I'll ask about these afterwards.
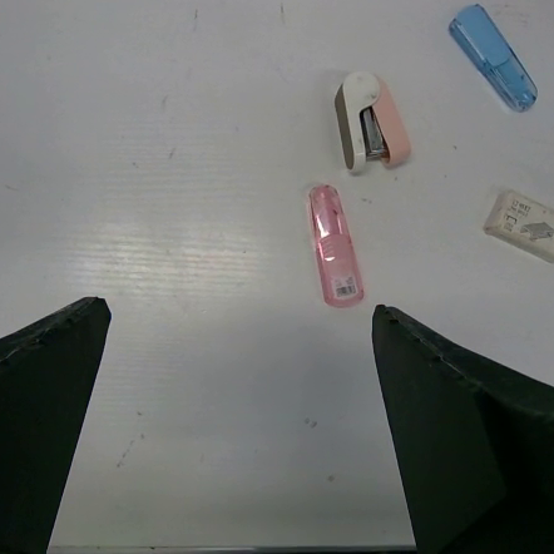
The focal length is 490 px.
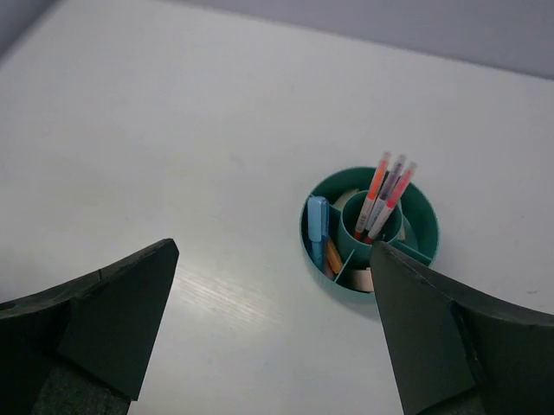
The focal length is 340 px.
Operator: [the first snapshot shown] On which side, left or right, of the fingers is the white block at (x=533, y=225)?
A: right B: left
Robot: A
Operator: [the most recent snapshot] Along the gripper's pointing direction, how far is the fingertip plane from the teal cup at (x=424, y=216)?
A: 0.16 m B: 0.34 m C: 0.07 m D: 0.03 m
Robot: A
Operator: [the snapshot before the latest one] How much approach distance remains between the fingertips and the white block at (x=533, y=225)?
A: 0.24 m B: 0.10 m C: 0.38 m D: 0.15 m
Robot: D
